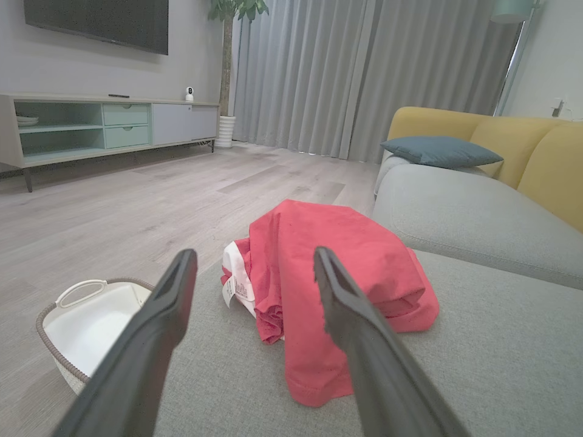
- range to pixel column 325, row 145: 13 feet
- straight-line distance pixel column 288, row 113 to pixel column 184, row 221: 10 feet
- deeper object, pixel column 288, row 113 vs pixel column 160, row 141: pixel column 288, row 113
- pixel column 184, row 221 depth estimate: 5 feet
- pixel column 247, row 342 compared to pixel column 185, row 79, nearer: pixel column 247, row 342
